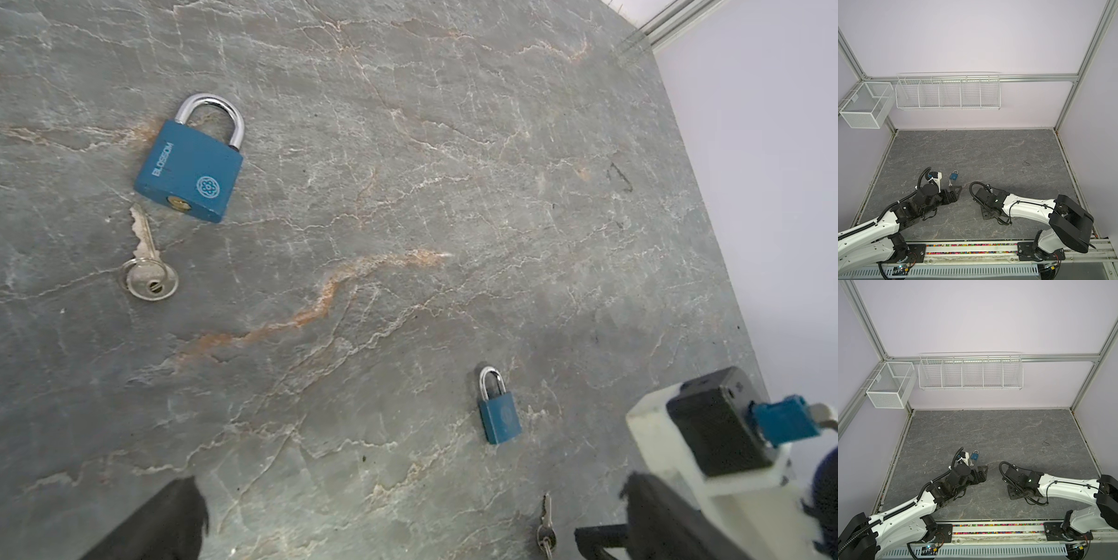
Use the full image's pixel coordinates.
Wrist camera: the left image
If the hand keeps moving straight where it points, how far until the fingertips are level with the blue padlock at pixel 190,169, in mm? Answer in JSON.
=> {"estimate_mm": 134}
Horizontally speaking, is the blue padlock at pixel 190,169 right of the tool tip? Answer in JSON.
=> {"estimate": false}
